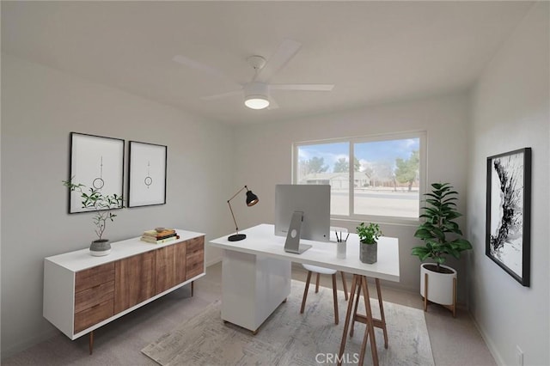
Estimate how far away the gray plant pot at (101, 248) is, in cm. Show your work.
Edges: (89, 248), (111, 248)
Real size ≈ 20.5 cm
Size in the image = 111 - 89 = 22 px
Focal length ≈ 230 px
Distance from the camera = focal length * real size / size in the image = 230 * 20.5 / 22 = 214.3 cm
